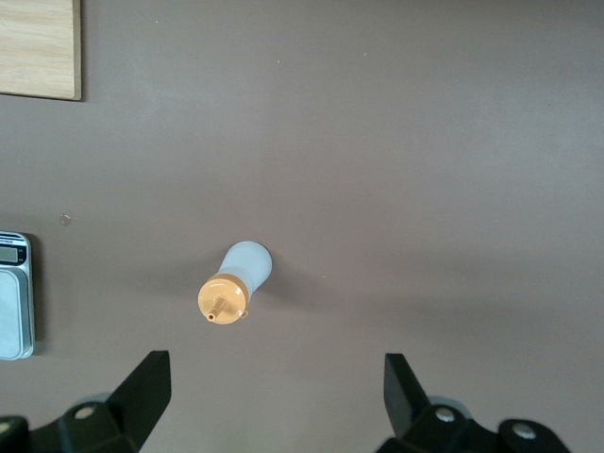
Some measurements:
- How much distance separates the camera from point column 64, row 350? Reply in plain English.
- The estimated depth of point column 64, row 350 from the camera is 23.4 in.
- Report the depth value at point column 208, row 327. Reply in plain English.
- Looking through the camera, point column 208, row 327 is about 22.7 in away.
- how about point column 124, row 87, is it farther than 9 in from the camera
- yes
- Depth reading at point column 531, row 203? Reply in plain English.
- The camera sees point column 531, row 203 at a depth of 20.4 in.
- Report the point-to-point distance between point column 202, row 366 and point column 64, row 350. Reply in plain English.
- A string stretched from point column 202, row 366 to point column 64, row 350 would measure 9.1 in.
